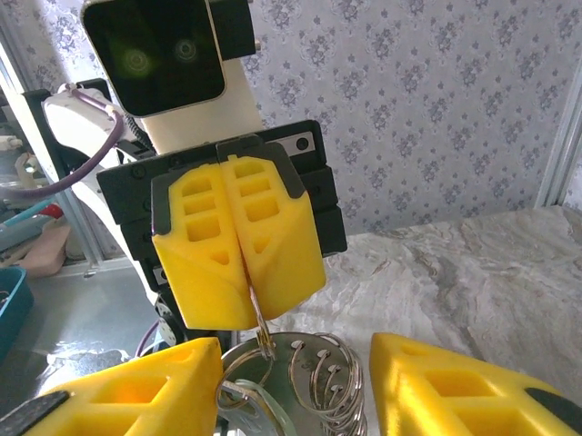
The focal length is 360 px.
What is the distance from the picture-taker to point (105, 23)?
0.383 ft

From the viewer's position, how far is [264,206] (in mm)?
115

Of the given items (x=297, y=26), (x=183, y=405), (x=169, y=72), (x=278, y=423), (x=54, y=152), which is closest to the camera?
(x=183, y=405)

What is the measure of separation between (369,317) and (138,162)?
1.558ft

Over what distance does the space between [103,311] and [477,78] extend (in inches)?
31.81

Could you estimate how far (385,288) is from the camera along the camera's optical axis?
60.1cm

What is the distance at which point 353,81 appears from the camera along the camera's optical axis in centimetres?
64.6

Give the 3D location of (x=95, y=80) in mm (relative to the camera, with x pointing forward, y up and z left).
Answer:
(456, 179, 256)

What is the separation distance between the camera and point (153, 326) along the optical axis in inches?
21.66

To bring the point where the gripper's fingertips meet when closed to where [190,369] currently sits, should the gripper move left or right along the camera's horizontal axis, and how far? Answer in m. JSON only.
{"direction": "left", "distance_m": 0.022}

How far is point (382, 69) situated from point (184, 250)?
639mm

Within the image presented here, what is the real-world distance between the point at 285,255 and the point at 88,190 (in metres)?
0.415

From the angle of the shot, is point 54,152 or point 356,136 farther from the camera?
point 356,136

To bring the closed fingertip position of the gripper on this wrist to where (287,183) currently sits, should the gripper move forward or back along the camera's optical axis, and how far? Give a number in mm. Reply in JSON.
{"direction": "forward", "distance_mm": 27}

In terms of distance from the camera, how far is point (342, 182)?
2.445 ft

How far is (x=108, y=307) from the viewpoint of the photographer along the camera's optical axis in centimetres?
61.7

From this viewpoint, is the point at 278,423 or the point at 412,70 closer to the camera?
the point at 278,423

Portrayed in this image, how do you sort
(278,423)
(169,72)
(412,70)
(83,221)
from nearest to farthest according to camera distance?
(278,423) < (169,72) < (412,70) < (83,221)

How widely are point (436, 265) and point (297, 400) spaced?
23.84 inches

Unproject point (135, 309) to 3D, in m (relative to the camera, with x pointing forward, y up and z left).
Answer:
(0.610, -0.157, 0.272)

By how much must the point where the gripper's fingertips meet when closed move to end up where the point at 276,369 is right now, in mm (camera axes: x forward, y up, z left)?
(1, -5, 5)

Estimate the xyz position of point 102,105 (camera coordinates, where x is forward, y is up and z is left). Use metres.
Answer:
(0.389, 0.124, 0.210)

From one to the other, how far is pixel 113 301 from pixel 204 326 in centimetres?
60.9

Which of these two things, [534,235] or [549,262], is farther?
[534,235]

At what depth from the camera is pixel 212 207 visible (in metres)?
0.120

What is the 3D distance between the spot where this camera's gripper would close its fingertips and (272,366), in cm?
0.7

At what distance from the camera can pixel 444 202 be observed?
0.804 meters
